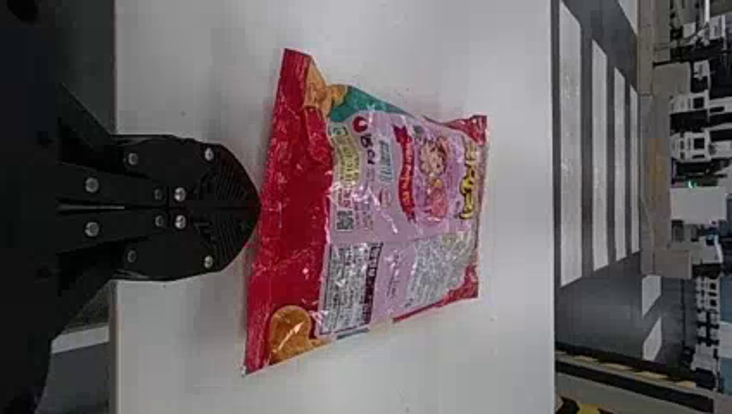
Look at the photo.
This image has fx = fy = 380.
[request] Depth estimate for the snack bag at <389, 221>, please. (Unit: cm)
[reply] 24.1 cm.
[request] In terms of distance to the camera, which is greater: the point at <299, 80> or the point at <713, 157>?
[reply] The point at <713, 157>.
[request] Seen from the camera, which is farther off, the point at <582, 49> or the point at <302, 385>?
[reply] The point at <582, 49>.
[request] camera distance: the point at <686, 156> less than the point at <283, 323>? (Y/N)
[reply] N.
